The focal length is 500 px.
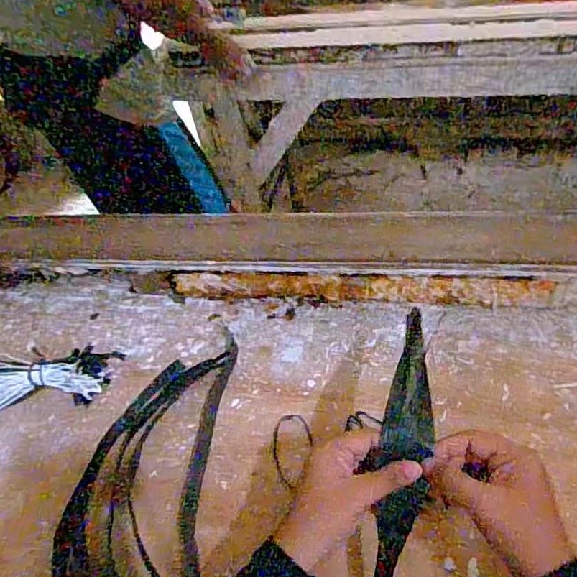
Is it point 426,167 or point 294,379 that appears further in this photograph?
point 426,167

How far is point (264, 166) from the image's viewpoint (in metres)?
1.58

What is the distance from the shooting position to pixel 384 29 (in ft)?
4.58

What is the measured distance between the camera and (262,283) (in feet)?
2.16

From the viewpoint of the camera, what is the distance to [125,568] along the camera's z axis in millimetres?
424

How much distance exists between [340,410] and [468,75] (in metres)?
1.15

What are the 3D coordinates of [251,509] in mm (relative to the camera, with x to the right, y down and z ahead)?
(-34, 203, 446)

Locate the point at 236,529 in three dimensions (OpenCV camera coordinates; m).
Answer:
(-0.046, 0.215, 0.431)

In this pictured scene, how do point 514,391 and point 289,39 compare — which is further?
point 289,39

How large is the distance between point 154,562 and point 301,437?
172 mm

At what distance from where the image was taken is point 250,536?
0.42m

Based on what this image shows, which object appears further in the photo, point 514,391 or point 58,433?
point 58,433

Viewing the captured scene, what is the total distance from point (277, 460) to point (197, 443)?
90mm

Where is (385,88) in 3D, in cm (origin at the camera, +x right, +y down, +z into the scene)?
(26.8, -54.2, 141.8)

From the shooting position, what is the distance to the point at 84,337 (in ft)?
2.20

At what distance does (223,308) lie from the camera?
0.67 metres

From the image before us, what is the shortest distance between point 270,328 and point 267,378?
0.272 feet

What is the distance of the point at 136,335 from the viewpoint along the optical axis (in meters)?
0.66

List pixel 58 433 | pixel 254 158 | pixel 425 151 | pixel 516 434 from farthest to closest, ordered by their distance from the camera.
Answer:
1. pixel 254 158
2. pixel 425 151
3. pixel 58 433
4. pixel 516 434

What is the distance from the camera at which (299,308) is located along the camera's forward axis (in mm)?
653

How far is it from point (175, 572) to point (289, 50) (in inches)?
51.66

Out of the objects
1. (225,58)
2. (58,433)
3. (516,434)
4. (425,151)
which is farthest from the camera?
(225,58)

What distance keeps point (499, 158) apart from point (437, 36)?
0.68 m
